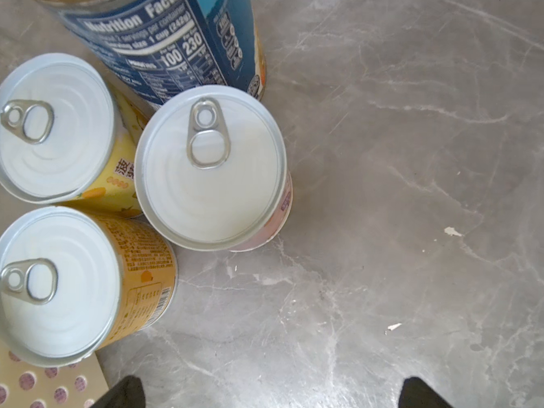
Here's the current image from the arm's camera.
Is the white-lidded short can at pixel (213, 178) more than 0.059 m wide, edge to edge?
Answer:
Yes
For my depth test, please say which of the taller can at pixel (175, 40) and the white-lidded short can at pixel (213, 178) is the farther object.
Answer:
The white-lidded short can
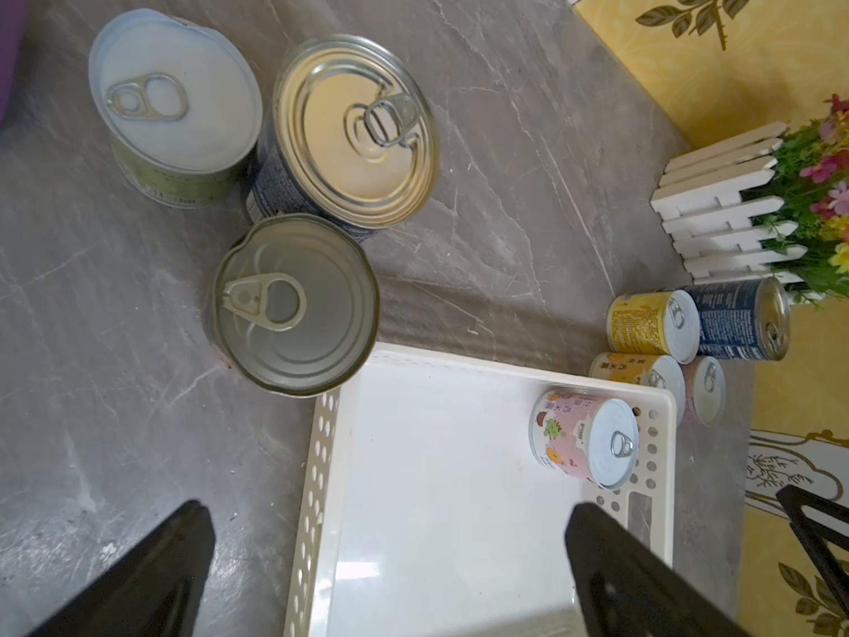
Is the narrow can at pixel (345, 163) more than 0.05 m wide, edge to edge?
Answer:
Yes
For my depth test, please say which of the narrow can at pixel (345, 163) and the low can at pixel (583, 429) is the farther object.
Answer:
The low can
